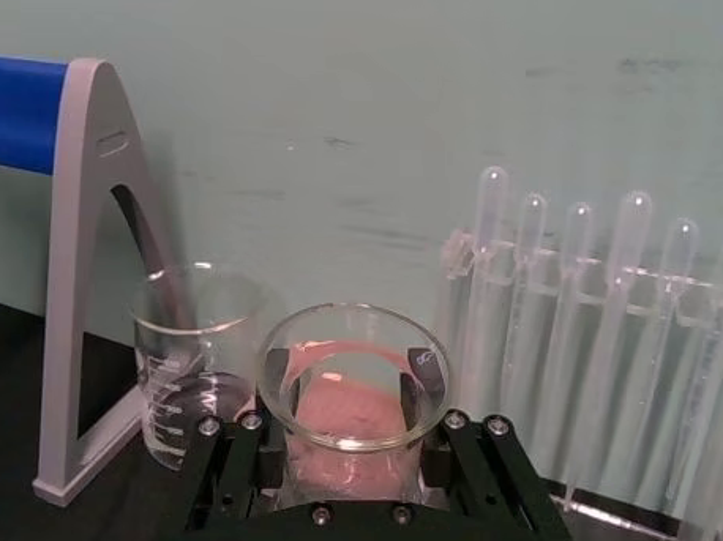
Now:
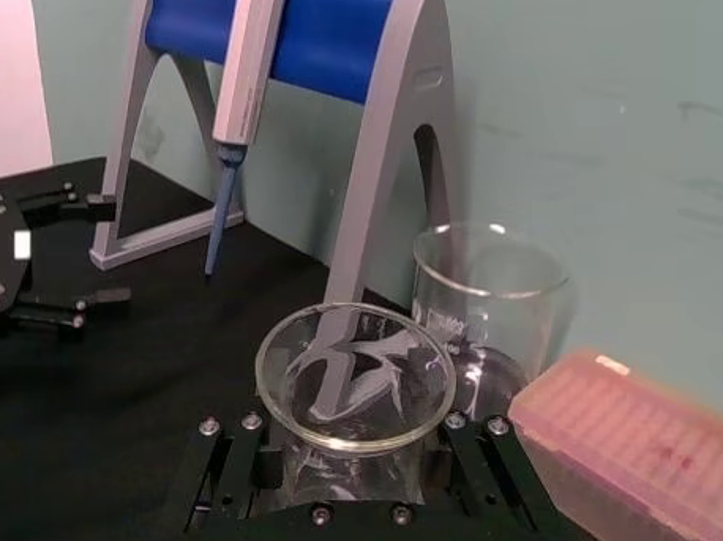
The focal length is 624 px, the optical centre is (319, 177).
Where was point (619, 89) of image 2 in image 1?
[285, 131]
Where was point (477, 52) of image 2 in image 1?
[167, 107]
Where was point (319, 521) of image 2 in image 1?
on the gripper
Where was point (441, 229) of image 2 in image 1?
[154, 276]
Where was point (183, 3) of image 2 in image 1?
out of view
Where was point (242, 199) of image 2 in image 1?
out of view
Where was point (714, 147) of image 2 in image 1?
[359, 172]
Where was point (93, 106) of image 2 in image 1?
out of view
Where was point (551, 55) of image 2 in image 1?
[228, 107]
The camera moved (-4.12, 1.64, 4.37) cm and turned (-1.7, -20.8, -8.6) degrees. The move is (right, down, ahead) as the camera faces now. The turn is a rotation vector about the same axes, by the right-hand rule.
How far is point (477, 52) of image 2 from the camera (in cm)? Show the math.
Same point in image 1: (167, 107)
Lens distortion: small
Without the rotation = (167, 107) rotated by (1.7, 20.8, 8.6) degrees = (409, 85)
Disparity in x = 409 - 477 = -68 px
Pixels from centre = 409 - 319 = 90 px
Depth = (focal length × move right - pixels from centre × move ahead) / disparity = (624 × (-4.12) - 90 × 4.37) / (-68) = (-2570.88 - 393.3) / (-68) = -2964.18 / (-68) = 43.6 cm
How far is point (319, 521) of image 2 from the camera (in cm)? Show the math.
Same point in image 1: it moves with the camera, so can't triangulate
Depth by eye ≈ 10.5 cm
